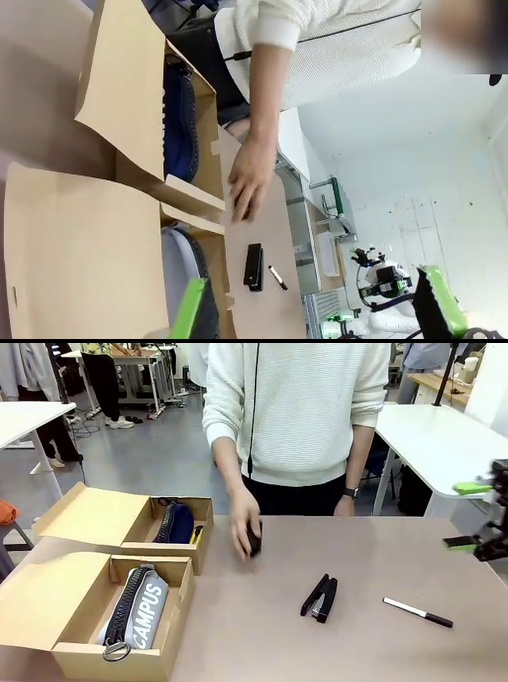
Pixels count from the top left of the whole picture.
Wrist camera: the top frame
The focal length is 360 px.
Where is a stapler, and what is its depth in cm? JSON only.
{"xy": [252, 267], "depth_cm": 83.9}
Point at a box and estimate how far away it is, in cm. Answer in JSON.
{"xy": [71, 281], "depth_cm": 25.8}
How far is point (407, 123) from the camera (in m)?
3.66
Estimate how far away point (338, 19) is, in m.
0.77
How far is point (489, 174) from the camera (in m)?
3.62
